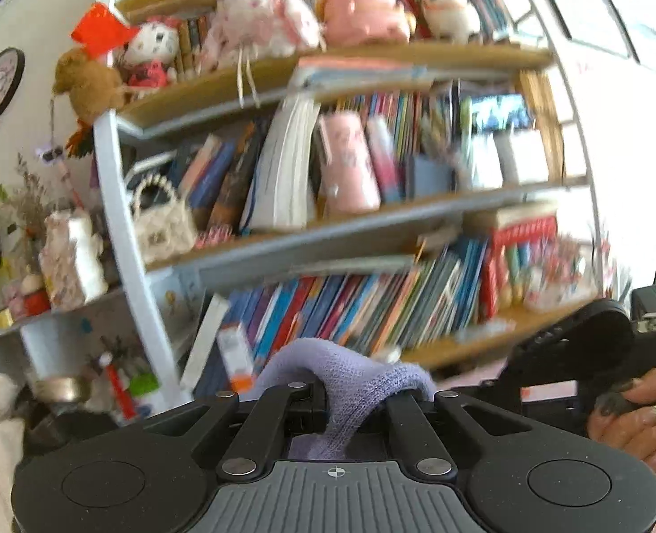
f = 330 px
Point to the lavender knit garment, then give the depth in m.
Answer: (337, 383), 0.10 m
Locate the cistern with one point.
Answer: can't see any cistern
